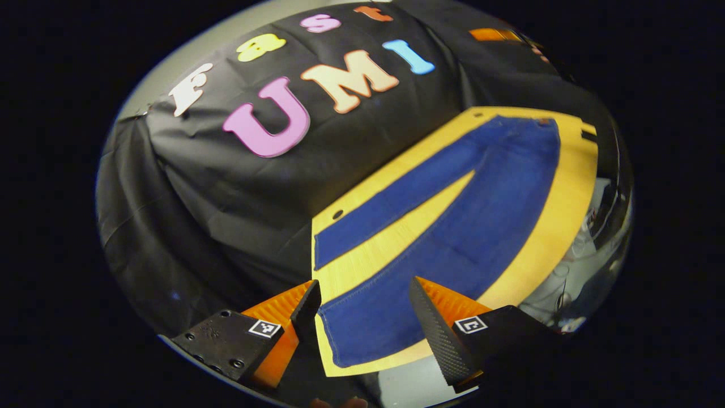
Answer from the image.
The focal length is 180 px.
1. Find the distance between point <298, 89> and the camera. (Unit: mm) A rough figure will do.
Roughly 436 mm
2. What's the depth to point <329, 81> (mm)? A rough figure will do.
Roughly 451 mm
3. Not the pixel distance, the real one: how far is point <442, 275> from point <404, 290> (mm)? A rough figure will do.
Roughly 74 mm
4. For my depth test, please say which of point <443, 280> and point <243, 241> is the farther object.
Point <243, 241>
